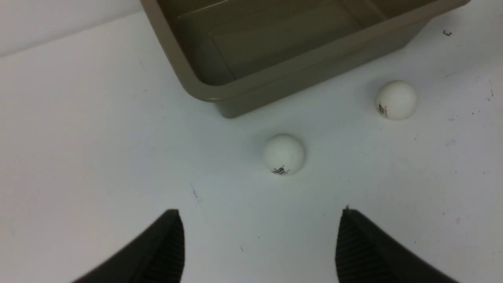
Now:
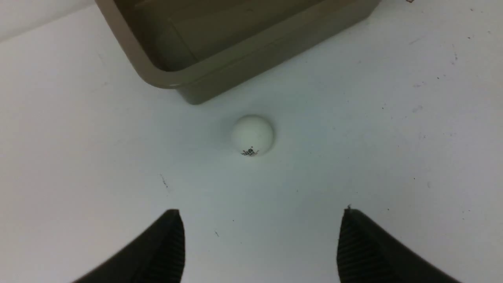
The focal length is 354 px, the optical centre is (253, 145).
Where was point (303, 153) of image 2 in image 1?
[332, 176]
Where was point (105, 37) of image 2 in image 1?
[148, 46]
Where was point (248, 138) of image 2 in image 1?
[279, 157]
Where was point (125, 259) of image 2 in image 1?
on the gripper
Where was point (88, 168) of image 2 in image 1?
[122, 171]
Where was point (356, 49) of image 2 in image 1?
[392, 77]
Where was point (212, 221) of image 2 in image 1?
[238, 236]
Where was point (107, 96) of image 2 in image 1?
[145, 102]
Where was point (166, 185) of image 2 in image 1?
[195, 195]
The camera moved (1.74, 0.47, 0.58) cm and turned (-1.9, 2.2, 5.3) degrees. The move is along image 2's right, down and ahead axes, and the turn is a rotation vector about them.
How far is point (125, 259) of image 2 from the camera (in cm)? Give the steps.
In image 1: it moves with the camera, so can't triangulate
Depth by eye ≈ 8.4 cm
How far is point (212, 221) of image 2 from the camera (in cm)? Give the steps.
In image 1: (238, 236)
Lens distortion: small
With the camera's turn undone = (238, 236) rotated by (1.9, -2.2, -5.3) degrees = (232, 225)
Disparity in x = 232 − 212 = 20 px
Pixels from centre = 232 − 253 = -21 px
Depth = (focal length × move right − pixels from centre × move ahead) / disparity = (354 × 1.74 − (-21) × 0.58) / 20 = (615.96 − (-12.18)) / 20 = 628.14 / 20 = 31.4 cm
